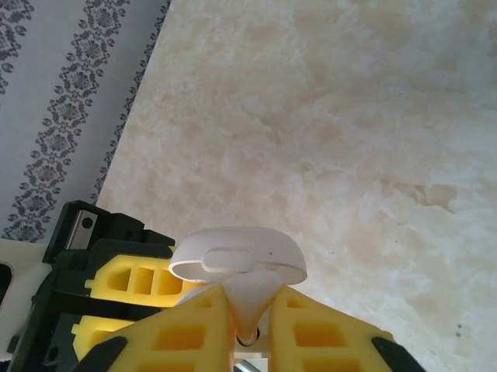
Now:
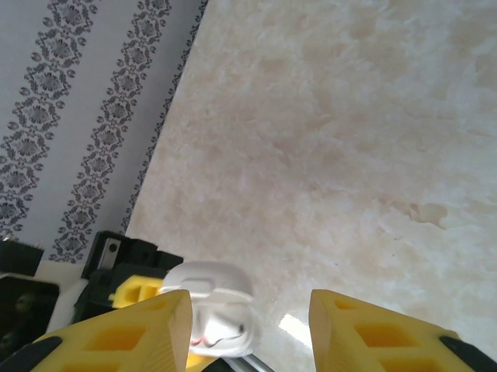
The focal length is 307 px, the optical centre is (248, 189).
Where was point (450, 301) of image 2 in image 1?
[460, 291]
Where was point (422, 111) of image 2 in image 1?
[430, 83]
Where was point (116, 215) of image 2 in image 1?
hidden
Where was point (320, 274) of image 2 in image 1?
[314, 264]
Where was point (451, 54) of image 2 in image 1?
[463, 20]
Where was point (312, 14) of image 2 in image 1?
out of view
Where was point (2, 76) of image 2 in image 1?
out of view
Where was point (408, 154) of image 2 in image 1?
[413, 131]
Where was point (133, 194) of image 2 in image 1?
[99, 178]
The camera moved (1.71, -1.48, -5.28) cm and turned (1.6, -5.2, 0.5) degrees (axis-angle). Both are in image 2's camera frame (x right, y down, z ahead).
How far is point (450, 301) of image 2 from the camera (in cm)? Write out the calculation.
Same point in image 1: (460, 291)
Lens distortion: small
Corrected for the turn = (460, 291) rotated by (-1.6, 5.2, -0.5) degrees = (508, 306)
Parallax in x = 508 - 450 = 58 px
Pixels from centre = 508 - 248 = 260 px
Depth = (focal length * move right - pixels from centre * move ahead) / parallax = (307 * 1.71 - 260 * (-5.28)) / 58 = (524.97 - (-1372.8)) / 58 = 1897.77 / 58 = 32.7 cm
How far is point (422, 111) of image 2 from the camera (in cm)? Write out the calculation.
Same point in image 1: (430, 83)
Lens distortion: small
Corrected for the turn = (430, 83) rotated by (-1.6, 5.2, -0.5) degrees = (467, 85)
Parallax in x = 467 - 422 = 45 px
Pixels from centre = 467 - 248 = 219 px
Depth = (focal length * move right - pixels from centre * move ahead) / parallax = (307 * 1.71 - 219 * (-5.28)) / 45 = (524.97 - (-1156.32)) / 45 = 1681.29 / 45 = 37.4 cm
